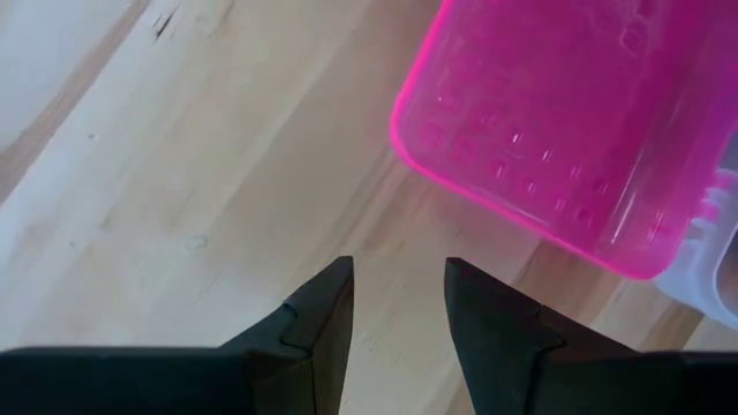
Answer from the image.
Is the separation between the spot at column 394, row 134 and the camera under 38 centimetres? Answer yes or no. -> Yes.
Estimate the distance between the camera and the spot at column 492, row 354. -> 7.5 centimetres.
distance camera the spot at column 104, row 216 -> 17.9 centimetres.
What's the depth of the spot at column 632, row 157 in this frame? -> 18.2 centimetres.
